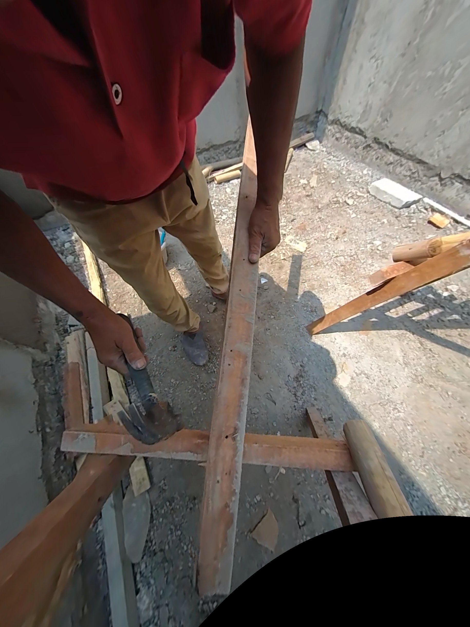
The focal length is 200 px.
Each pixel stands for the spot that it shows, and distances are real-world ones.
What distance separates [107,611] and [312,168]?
2.952m

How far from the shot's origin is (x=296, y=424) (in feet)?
2.917

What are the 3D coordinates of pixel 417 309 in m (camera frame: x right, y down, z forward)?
(1.041, -0.026, 1.167)

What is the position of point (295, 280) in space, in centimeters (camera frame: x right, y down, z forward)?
(38.2, -20.8, 128.7)

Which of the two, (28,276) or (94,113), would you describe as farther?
(28,276)

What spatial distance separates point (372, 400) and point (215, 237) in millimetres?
982

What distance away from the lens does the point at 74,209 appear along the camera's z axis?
43.5 centimetres

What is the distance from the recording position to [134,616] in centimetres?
68.8

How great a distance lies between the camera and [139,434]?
0.957 ft

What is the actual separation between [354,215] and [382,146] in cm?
93.4

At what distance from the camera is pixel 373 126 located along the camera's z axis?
1.891m

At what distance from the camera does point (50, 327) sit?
3.884ft

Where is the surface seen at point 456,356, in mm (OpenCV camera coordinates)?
(1107, 213, 1020)

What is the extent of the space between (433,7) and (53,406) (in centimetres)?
332.2

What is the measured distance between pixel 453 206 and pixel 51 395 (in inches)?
116.45

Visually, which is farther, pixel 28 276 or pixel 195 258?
pixel 195 258

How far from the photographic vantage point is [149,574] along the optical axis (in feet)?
2.439

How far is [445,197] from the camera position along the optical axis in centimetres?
166.1

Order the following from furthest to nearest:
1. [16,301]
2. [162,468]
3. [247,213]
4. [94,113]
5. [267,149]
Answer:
[16,301] → [162,468] → [247,213] → [267,149] → [94,113]

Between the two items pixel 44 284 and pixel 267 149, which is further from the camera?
pixel 267 149

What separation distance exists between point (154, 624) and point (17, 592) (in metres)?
0.944

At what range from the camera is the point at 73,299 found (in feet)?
1.103

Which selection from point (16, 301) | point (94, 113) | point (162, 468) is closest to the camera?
point (94, 113)
